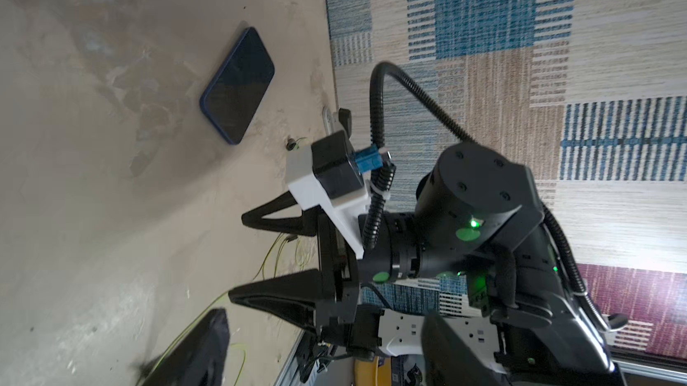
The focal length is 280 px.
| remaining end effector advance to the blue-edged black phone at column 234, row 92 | 269 mm. |
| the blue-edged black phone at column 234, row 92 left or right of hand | Left. |
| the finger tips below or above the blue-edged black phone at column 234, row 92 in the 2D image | Below. |
